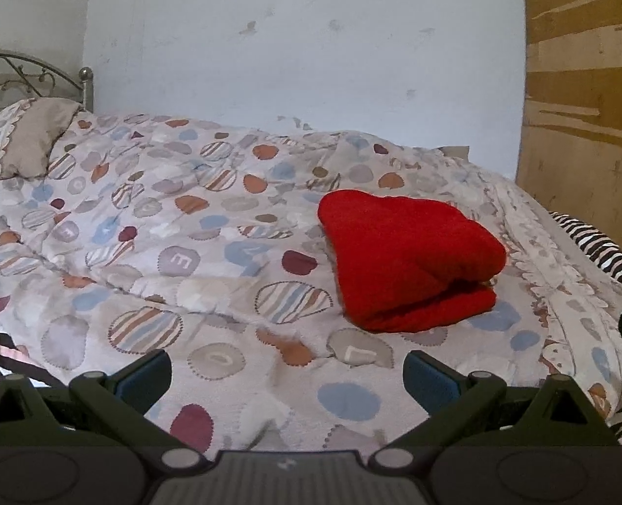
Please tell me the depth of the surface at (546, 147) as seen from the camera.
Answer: About 1318 mm.
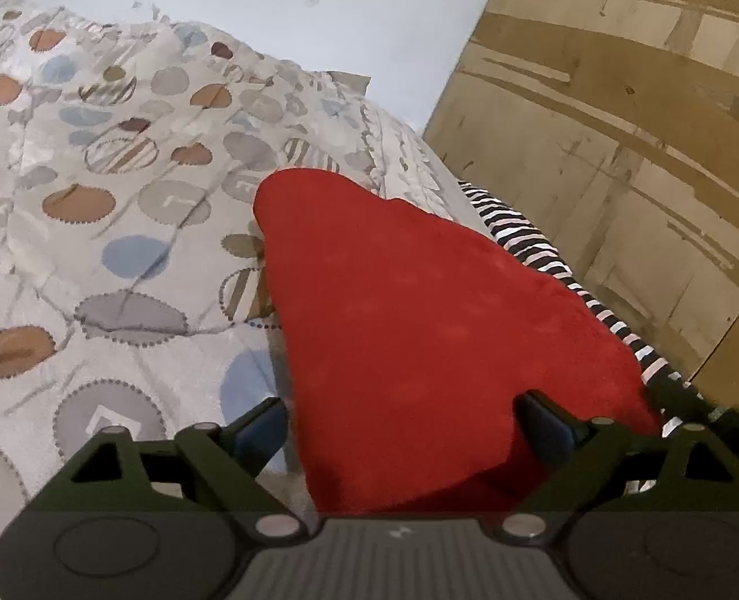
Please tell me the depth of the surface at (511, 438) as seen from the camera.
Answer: About 130 mm.
